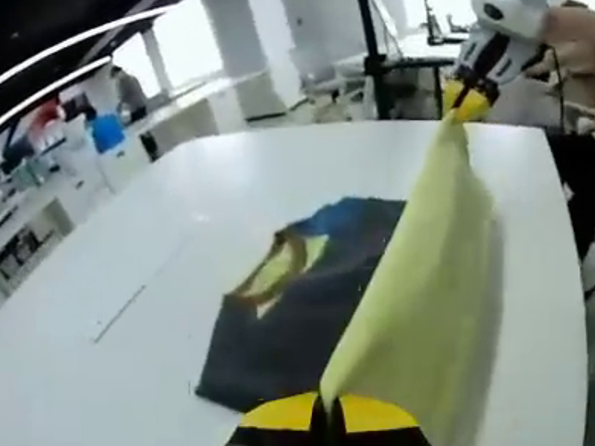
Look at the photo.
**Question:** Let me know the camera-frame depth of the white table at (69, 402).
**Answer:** 12.2 in.

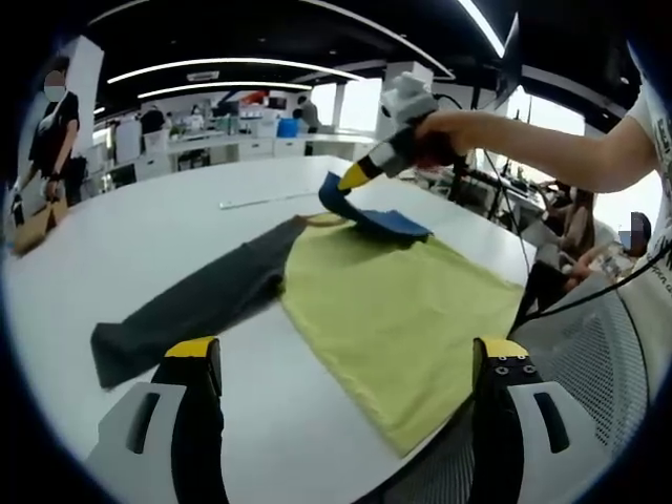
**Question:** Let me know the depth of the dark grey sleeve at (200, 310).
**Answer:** 8.9 in.

